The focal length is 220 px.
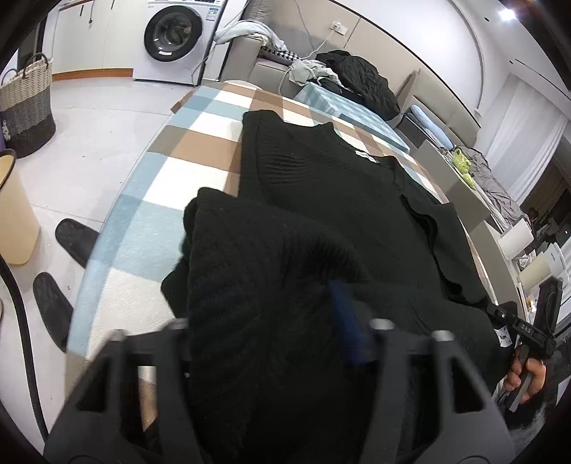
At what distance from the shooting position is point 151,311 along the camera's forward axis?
0.395ft

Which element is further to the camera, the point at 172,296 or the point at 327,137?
the point at 327,137

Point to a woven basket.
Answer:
(25,110)

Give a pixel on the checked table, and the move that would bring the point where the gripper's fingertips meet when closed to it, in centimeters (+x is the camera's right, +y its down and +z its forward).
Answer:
(186,142), offset (-11.5, -13.6, 10.6)

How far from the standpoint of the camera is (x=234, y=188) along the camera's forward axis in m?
0.22

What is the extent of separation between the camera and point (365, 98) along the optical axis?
5.116ft

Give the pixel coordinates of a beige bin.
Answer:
(14, 213)

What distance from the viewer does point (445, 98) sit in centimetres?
228.5

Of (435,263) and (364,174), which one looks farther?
(364,174)

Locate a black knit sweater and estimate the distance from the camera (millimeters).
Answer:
(342, 199), 262 millimeters

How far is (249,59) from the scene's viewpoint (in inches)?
49.19

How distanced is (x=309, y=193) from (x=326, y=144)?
0.505 feet

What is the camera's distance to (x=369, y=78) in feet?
5.25

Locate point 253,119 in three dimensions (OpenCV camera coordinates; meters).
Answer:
(-0.041, -0.159, 0.300)

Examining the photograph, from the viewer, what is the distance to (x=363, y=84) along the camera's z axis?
158.1 cm

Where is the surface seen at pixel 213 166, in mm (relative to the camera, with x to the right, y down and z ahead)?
(-74, -66, 228)

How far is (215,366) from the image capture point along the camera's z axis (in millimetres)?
67

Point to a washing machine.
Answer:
(175, 39)

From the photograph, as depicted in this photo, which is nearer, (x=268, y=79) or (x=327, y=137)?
(x=327, y=137)

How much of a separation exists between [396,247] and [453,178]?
883 mm

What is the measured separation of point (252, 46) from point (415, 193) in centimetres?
150.7

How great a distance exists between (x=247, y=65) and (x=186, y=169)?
5.109 ft
